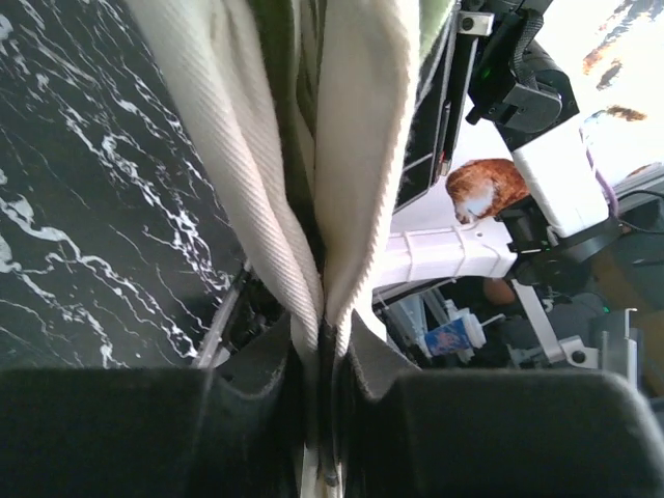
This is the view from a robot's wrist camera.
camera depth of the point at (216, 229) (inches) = 21
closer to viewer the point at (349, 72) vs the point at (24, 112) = point at (349, 72)
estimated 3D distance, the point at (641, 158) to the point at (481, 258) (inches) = 16
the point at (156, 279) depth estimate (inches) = 16
